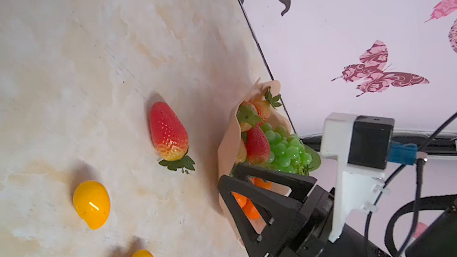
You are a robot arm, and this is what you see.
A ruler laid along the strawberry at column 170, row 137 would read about 0.07 m.
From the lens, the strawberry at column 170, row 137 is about 0.31 m away.
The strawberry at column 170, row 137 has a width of 0.04 m.
